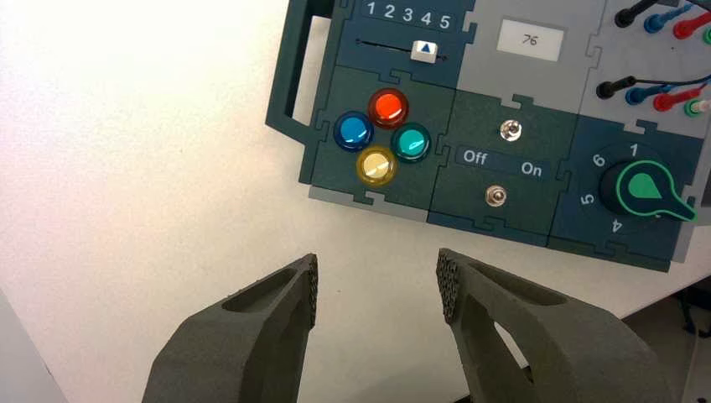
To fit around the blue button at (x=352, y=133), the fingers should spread 2.8 centimeters.
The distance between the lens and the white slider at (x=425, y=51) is 27.1 centimeters.
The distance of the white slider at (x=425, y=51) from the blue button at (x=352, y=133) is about 8.1 centimeters.
